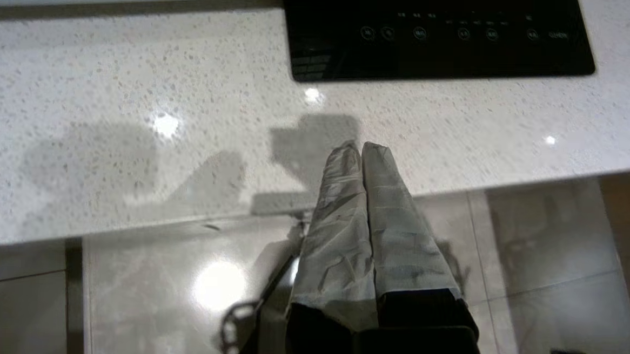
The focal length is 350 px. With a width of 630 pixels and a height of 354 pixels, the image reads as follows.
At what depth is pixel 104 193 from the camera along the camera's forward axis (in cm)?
24.9

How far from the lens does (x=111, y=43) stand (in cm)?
27.6

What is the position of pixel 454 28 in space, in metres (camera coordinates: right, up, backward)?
(0.126, 0.134, -0.308)

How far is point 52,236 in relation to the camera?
239 millimetres

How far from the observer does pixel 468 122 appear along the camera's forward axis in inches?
11.51

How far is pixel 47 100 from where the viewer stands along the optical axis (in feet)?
0.842

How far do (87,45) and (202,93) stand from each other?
0.303 feet

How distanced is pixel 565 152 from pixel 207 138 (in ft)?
1.011

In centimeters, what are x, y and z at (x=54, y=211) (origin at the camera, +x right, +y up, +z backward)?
(-17.5, -2.3, -24.1)

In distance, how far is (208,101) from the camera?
0.918ft

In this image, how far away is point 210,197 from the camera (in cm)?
25.8

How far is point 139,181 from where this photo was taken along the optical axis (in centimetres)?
25.5

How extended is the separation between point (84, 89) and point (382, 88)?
22.9cm

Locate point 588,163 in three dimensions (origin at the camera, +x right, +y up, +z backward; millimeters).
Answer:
(247, 12, -306)

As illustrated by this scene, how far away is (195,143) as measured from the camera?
0.888ft

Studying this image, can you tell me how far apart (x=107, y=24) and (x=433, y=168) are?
28.3cm

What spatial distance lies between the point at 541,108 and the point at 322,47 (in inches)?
8.05

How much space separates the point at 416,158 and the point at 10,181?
0.290m
